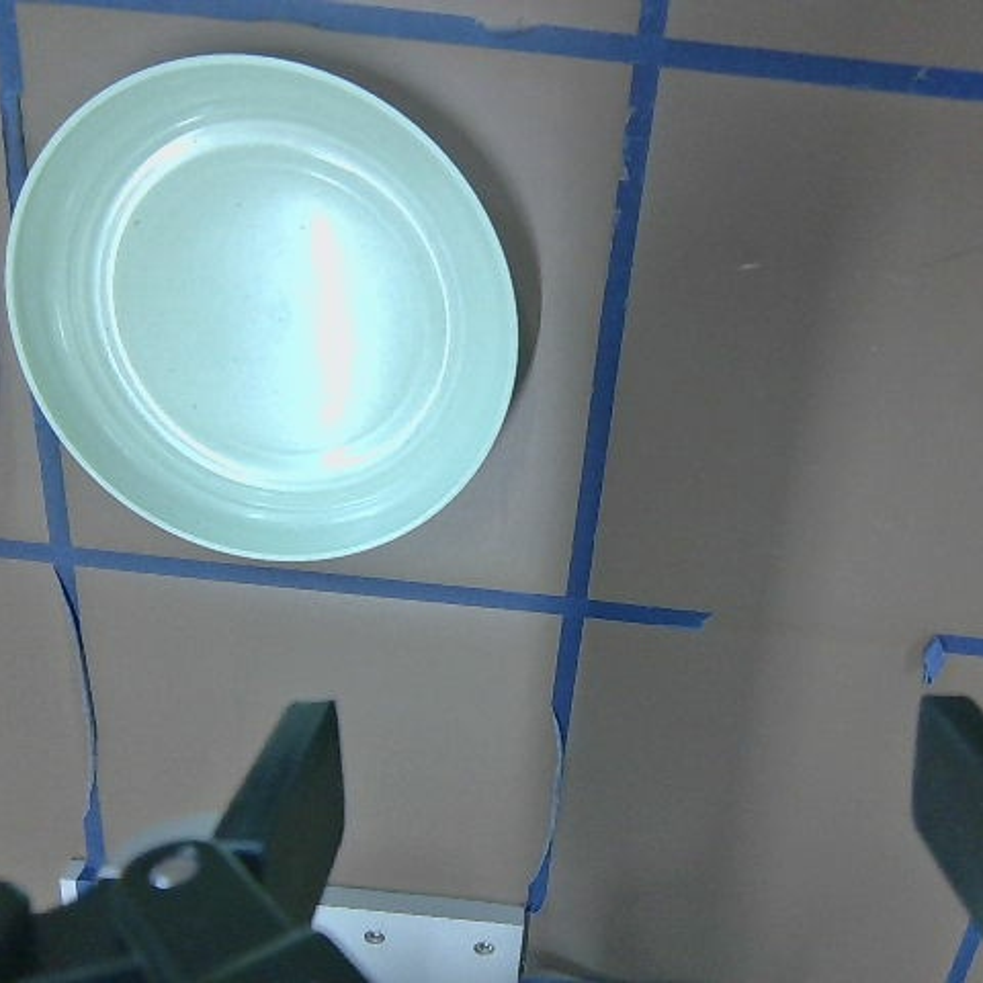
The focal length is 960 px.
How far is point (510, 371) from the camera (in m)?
0.373
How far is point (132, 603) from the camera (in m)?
0.447
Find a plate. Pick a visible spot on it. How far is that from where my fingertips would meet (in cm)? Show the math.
Where the fingertips would meet: at (625, 721), depth ~ 15.9 cm
Plate: at (265, 316), depth ~ 38.3 cm
Ahead = object depth - fingertip depth = 38.3 - 15.9 = 22.4 cm
Right of the fingertips ~ -12.8 cm
Down from the fingertips ~ -10.7 cm
Distance = sqrt(ahead**2 + right**2 + down**2) = sqrt(22.4**2 + (-12.8)**2 + (-10.7)**2) = 27.9 cm
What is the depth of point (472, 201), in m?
0.346
